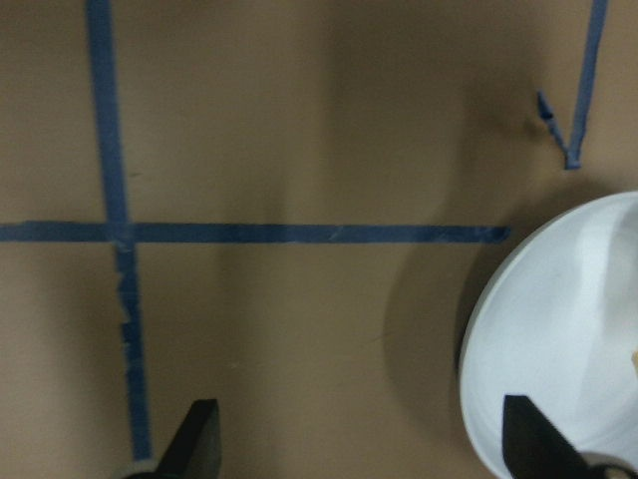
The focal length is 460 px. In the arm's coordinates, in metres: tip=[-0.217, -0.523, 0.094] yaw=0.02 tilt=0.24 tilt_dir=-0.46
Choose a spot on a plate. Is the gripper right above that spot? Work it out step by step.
Plate: pixel (552, 331)
Spot straight below the gripper: (309, 312)
Error right in the picture ≈ 0.153 m
Error up in the picture ≈ -0.030 m
Picture right, in the arm's axes = (cos(yaw), sin(yaw)) = (cos(0.02), sin(0.02)) = (1.000, 0.020)
Picture up, in the arm's axes = (-sin(yaw), cos(yaw)) = (-0.020, 1.000)
Move = error right × picture right + error up × picture up = 0.153 × (1.000, 0.020) + (-0.030) × (-0.020, 1.000) = (0.154, -0.027) m
Target = tip + move = (-0.217, -0.523) + (0.154, -0.027) = (-0.063, -0.550) m
Distance to move = √(0.154² + (-0.027)²) = 0.156 m
Lined up (within 0.02 m)? 0.156 ≥ 0.02, so no
